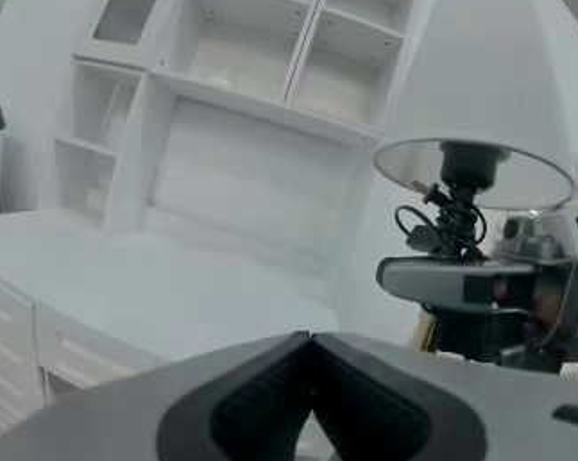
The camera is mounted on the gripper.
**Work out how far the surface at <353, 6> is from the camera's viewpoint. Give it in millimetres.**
I'd estimate 811 millimetres.

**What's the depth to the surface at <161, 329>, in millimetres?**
493 millimetres, roughly.

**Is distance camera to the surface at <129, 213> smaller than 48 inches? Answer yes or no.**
yes

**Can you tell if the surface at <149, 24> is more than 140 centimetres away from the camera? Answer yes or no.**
no

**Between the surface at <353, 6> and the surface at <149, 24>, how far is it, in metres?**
Best guess: 0.731 metres.

